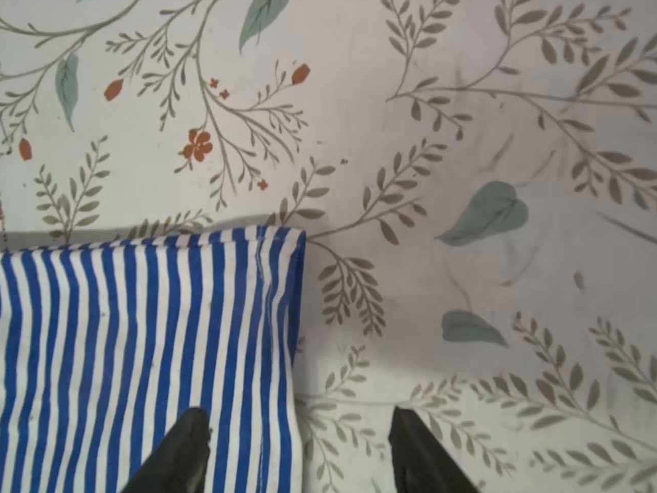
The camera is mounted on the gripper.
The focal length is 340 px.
est. distance the point at column 612, row 178 to the point at column 630, row 127 (cm)	1.8
depth reading for the point at column 612, row 178 (cm)	12.9
the point at column 630, row 127 depth value (cm)	12.9
lens-to-point at column 355, row 1 distance (cm)	13.7
the point at column 578, row 386 to the point at column 580, row 329 straight line (cm)	1.9
Euclidean distance the point at column 355, row 1 to the point at column 475, row 80 (cm)	5.6
estimated depth of the point at column 580, row 329 (cm)	12.9
